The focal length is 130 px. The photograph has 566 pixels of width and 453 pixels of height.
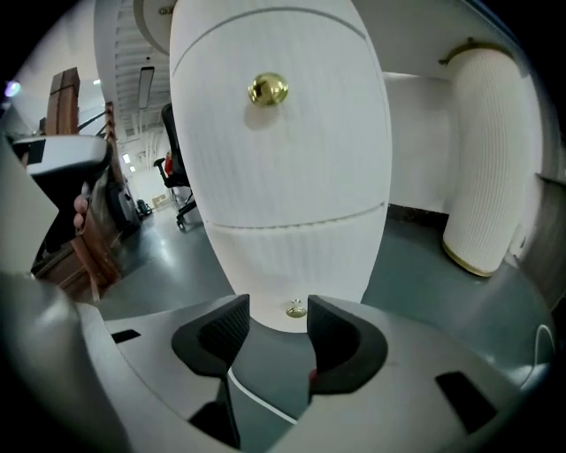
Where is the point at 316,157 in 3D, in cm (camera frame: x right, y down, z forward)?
(2.7, -5.7, 9.8)

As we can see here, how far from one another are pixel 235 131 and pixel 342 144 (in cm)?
9.1

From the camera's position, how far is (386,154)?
119 millimetres

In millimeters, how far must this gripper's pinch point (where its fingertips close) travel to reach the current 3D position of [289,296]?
74

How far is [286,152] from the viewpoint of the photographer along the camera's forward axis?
97 mm

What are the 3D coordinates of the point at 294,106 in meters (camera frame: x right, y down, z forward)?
(0.008, -0.092, 0.080)

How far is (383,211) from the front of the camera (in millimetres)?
147

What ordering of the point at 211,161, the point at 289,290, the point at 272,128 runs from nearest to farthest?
the point at 272,128 → the point at 211,161 → the point at 289,290

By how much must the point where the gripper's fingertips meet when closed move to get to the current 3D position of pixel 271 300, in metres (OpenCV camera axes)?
(-0.009, 0.050, 0.071)

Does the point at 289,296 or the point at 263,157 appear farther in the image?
the point at 289,296

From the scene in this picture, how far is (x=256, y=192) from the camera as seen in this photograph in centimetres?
11.5

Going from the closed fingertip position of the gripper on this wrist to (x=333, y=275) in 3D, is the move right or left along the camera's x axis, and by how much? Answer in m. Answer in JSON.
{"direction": "right", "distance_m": 0.070}

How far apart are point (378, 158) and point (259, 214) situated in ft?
0.457

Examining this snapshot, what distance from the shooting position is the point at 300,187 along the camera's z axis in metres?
0.108

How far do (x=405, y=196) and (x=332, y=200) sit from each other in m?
0.706

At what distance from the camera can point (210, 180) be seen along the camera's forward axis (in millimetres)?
130

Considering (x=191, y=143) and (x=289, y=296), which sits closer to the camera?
(x=191, y=143)

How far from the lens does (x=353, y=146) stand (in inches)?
3.93

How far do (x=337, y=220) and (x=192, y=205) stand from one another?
1344mm

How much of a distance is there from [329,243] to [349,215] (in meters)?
0.035

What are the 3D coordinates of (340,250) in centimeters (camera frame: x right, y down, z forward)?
(6.4, 2.5, 13.9)

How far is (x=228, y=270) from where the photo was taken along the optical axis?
7.42 inches

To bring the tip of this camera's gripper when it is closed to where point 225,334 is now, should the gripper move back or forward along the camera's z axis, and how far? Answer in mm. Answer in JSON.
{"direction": "back", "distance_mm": 35}

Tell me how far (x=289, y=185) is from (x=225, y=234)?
0.313ft

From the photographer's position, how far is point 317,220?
121 millimetres

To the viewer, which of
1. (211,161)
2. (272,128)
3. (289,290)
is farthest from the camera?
(289,290)

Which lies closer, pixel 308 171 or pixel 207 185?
pixel 308 171
